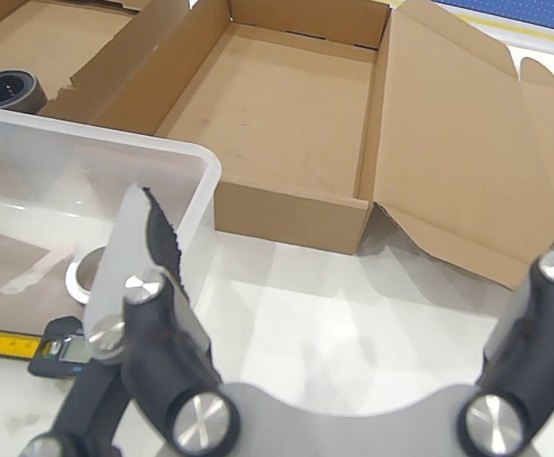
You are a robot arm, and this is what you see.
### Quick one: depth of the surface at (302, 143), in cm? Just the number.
37.8

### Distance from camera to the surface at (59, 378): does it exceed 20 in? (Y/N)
N.

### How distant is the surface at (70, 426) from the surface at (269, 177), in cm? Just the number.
28.6

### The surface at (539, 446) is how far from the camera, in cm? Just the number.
23.6

